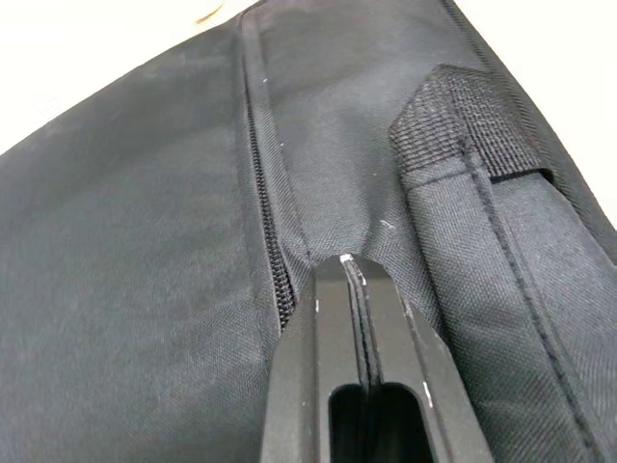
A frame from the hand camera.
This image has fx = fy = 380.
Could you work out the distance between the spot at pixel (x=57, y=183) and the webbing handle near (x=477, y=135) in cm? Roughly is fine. About 16 centimetres.
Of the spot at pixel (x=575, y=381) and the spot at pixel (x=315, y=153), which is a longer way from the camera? The spot at pixel (x=315, y=153).
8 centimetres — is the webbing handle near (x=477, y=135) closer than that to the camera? Nope.
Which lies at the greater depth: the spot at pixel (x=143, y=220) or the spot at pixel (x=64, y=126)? The spot at pixel (x=64, y=126).
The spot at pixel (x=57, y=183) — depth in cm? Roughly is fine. About 16 centimetres.
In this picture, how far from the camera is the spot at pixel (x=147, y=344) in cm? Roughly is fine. About 11 centimetres.
